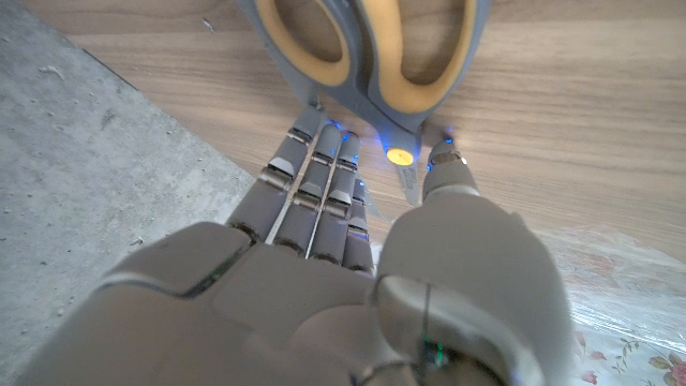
The camera sees the spot at column 630, row 143 at a depth of 8 cm.
